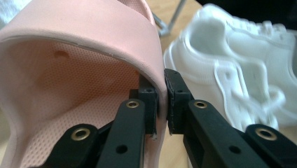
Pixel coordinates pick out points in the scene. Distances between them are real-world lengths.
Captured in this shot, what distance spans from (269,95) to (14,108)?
0.698 feet

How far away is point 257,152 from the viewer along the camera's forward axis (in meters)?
0.06

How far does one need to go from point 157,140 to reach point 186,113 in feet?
0.10

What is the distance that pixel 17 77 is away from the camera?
95mm

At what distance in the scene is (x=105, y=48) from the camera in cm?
7.4

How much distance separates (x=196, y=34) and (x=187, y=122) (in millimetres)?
165

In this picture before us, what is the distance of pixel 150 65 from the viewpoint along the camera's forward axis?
87 mm

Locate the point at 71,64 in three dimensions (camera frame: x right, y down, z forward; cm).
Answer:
(-7.2, -1.9, 14.2)

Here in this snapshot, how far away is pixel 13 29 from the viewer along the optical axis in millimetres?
70

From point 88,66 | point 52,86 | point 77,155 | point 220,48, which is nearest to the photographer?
point 77,155

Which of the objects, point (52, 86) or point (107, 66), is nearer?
point (52, 86)

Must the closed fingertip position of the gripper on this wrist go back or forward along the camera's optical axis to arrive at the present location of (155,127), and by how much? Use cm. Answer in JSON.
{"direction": "back", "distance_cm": 1.9}

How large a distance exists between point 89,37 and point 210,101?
134 millimetres

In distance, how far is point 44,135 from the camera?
11.5 centimetres

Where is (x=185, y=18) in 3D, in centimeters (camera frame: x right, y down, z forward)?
(9.1, -16.3, 37.6)

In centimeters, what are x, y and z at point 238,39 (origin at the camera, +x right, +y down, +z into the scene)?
(14.7, -7.3, 24.6)

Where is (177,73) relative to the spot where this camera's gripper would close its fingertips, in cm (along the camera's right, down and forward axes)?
(1.7, -0.3, 0.4)

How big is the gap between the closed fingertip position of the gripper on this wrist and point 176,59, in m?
0.11

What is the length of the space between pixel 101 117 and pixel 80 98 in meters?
0.03

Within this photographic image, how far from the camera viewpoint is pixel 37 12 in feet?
0.25

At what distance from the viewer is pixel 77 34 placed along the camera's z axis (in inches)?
2.80

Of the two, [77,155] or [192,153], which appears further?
[192,153]

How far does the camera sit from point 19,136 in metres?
0.10

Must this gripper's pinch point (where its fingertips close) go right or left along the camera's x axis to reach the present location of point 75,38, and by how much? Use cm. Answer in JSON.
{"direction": "left", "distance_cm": 3.9}

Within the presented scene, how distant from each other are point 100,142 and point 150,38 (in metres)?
0.07

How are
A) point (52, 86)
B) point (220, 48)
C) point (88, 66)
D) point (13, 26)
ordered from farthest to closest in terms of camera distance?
point (220, 48) → point (88, 66) → point (52, 86) → point (13, 26)

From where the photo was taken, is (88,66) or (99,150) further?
(88,66)
